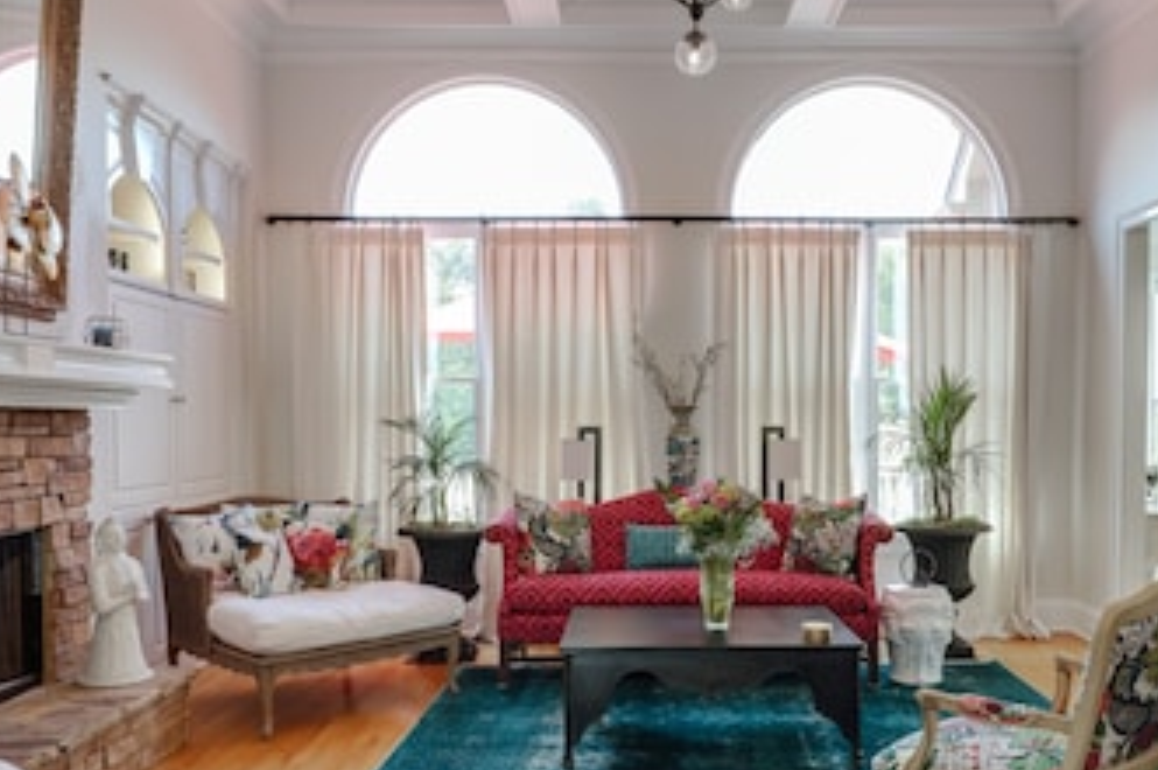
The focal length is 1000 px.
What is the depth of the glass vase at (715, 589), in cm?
394.7
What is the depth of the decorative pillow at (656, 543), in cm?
534.8
